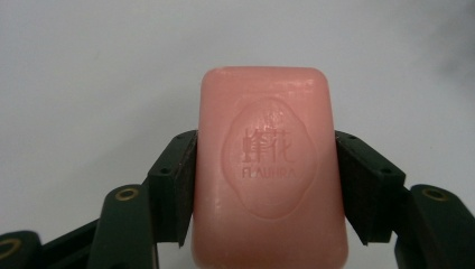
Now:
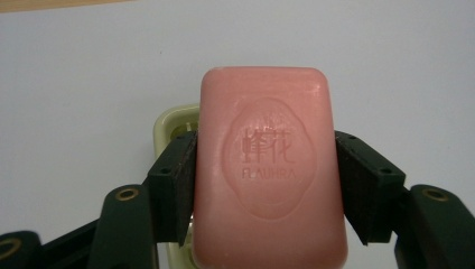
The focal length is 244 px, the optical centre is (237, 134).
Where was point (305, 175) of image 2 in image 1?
moved
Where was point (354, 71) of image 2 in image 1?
[81, 24]
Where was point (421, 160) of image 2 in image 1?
[159, 116]
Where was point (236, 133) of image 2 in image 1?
moved
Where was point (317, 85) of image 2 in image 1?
moved
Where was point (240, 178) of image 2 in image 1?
moved
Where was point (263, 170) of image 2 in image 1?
moved
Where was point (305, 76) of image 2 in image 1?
moved
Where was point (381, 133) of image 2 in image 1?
[107, 98]
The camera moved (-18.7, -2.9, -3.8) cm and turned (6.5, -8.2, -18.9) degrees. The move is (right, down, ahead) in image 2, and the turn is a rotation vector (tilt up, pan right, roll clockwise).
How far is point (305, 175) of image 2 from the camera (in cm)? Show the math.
Same point in image 1: it moved, so can't triangulate
Depth by eye ≈ 7.7 cm
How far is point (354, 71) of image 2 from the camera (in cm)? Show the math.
Same point in image 1: (81, 24)
Lens distortion: small
Corrected for the turn = (81, 24) rotated by (-6.5, 8.2, 18.9) degrees = (166, 28)
Disparity in x = 166 − 354 = -188 px
Pixels from centre = 166 − 237 = -71 px
Depth = (focal length × move right − pixels from centre × move ahead) / disparity = (244 × (-18.7) − (-71) × (-3.8)) / (-188) = (-4562.8 − 269.8) / (-188) = -4832.6 / (-188) = 25.7 cm
